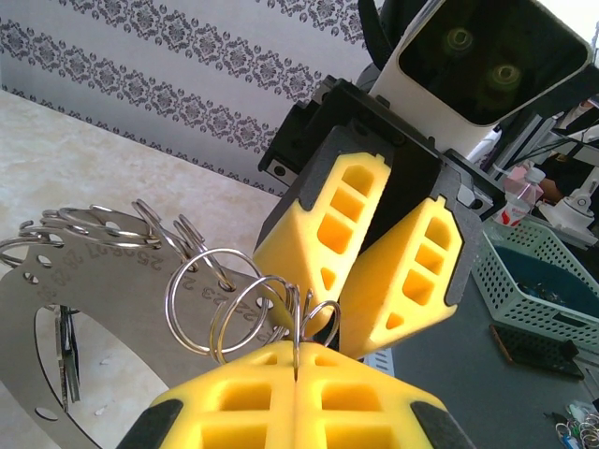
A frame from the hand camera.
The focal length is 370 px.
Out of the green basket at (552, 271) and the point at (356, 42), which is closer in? Of the two, the green basket at (552, 271) and the point at (356, 42), the one nearest the camera is the point at (356, 42).
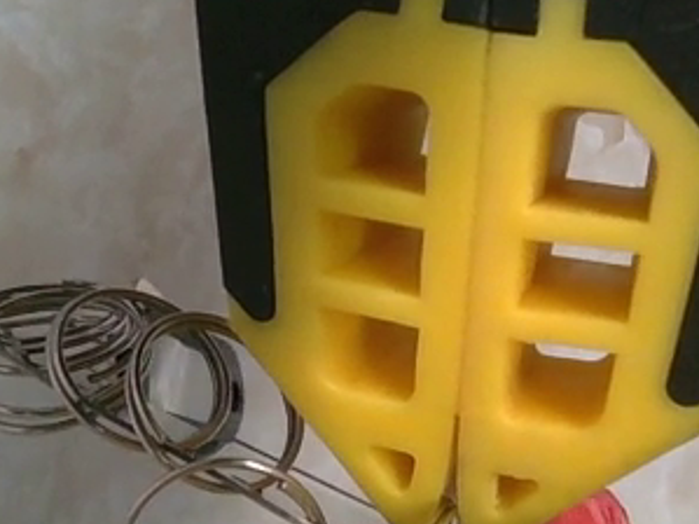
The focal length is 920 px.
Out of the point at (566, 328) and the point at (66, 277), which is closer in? Of the two, the point at (566, 328) and the point at (66, 277), the one nearest the camera is the point at (566, 328).
